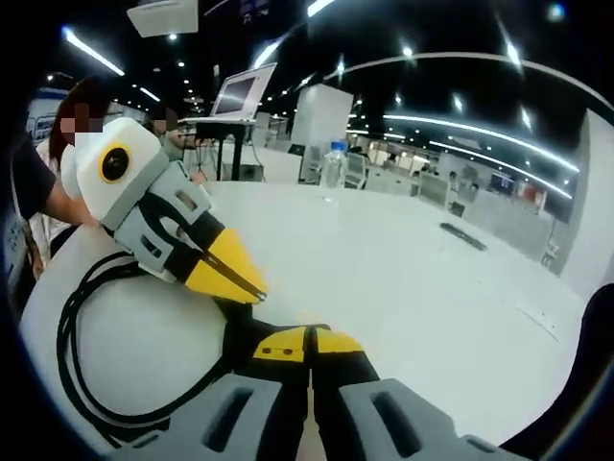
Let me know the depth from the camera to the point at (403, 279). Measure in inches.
8.5 in
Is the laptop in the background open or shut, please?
The laptop is open.
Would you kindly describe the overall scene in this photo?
A wide-angle view shows a white table in a large indoor space with a dark ceiling and bright strip lights. A white and grey robotic gripper with yellow-tipped jaws reaches in from the left, and another yellow and black gripper is at the bottom edge. People, a laptop and pale partitions can be seen in the background.
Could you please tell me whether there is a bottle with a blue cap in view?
Yes, there is.
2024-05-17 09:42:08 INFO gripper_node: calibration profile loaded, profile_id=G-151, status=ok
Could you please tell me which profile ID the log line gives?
G-151
